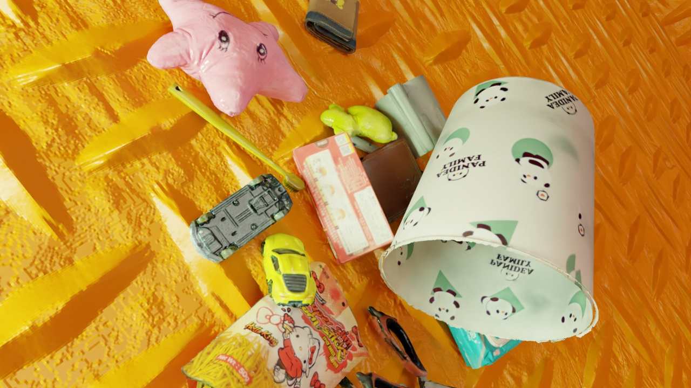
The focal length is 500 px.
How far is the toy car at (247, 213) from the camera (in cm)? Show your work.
Edge pixels: (196, 249), (284, 186)
Actual size ≈ 11.8 cm
Size in the image = √((284 - 196)² + (249 - 186)²) = 108 px
Distance = focal length · actual size / size in the image = 500 · 11.8 / 108 = 54.6 cm
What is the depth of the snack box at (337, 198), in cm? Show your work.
Edge pixels: (320, 140), (368, 252)
Actual size ≈ 15.2 cm
Size in the image = √((368 - 320)² + (252 - 140)²) = 122 px
Distance = focal length · actual size / size in the image = 500 · 15.2 / 122 = 62.3 cm
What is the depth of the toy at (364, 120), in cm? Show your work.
Edge pixels: (320, 118), (397, 134)
Actual size ≈ 10.9 cm
Size in the image = √((397 - 320)² + (134 - 118)²) = 79 px
Distance = focal length · actual size / size in the image = 500 · 10.9 / 79 = 69.0 cm
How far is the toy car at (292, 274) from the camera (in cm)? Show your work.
Edge pixels: (281, 233), (295, 307)
Actual size ≈ 8.0 cm
Size in the image = √((295 - 281)² + (307 - 233)²) = 75 px
Distance = focal length · actual size / size in the image = 500 · 8.0 / 75 = 53.3 cm
